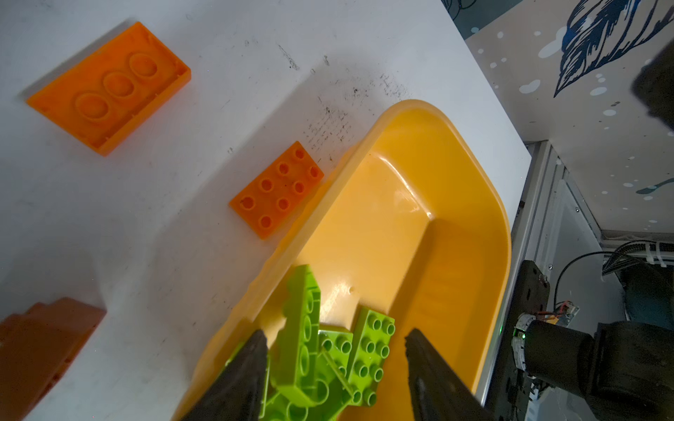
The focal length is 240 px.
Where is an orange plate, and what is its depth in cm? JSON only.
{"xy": [106, 95], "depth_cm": 12.0}
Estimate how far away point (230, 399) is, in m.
0.06
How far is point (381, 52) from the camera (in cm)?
23.2
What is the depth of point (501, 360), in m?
0.28
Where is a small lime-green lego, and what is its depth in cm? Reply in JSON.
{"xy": [375, 326], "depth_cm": 18.8}
